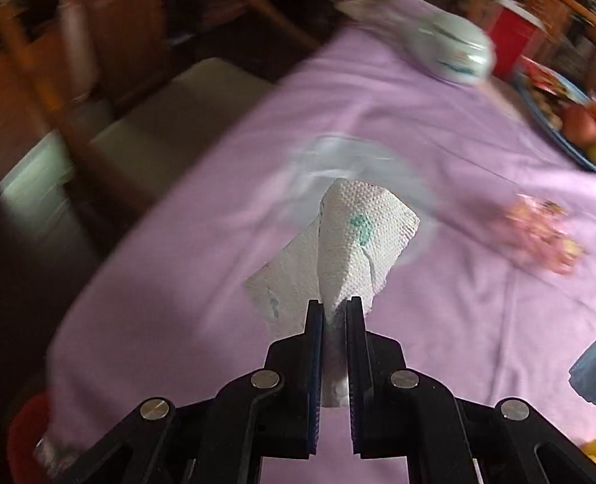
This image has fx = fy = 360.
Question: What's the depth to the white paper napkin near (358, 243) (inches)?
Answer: 5

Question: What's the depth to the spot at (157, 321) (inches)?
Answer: 10

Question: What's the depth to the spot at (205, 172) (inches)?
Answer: 12

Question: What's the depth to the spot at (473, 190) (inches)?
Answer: 15

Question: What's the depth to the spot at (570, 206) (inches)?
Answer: 16

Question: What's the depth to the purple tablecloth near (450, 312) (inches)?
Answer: 12

